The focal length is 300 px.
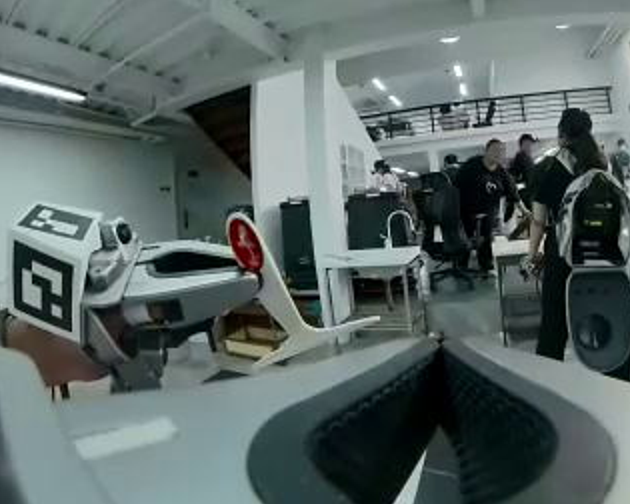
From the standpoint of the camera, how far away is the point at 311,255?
10.893ft

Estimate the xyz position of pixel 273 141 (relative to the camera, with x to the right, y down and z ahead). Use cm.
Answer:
(-52.1, -122.1, 345.6)

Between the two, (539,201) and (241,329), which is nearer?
(539,201)

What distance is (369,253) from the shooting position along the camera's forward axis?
2.693 meters

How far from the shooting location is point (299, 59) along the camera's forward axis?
2.670 m

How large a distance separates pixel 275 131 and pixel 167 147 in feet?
8.834

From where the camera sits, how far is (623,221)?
33.50 inches

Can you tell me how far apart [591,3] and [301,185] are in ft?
11.801

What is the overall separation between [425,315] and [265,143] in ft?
8.072

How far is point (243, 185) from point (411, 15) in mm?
3706

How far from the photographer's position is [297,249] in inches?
134.14

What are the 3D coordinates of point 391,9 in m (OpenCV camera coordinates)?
(0.491, -2.099, 2.101)

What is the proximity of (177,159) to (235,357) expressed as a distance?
3.662m

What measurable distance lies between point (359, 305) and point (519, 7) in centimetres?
310.0

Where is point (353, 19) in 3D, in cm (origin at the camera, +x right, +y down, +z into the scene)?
(18.3, -208.0, 230.7)

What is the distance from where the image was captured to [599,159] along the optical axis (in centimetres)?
91.2

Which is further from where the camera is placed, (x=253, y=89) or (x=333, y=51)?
(x=253, y=89)

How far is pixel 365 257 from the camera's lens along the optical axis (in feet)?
8.424

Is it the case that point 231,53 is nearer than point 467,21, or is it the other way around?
point 467,21

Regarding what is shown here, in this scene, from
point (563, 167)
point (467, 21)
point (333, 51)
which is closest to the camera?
point (563, 167)

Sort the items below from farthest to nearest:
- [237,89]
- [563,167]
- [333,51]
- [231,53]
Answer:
[237,89]
[231,53]
[333,51]
[563,167]

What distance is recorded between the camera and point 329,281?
2.698 metres

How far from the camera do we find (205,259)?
285 mm
